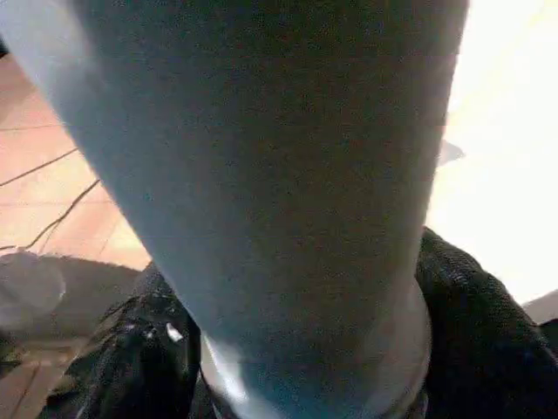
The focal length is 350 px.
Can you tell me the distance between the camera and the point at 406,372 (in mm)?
70

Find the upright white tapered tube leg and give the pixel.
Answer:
(262,193)

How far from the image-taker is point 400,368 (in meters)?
0.07
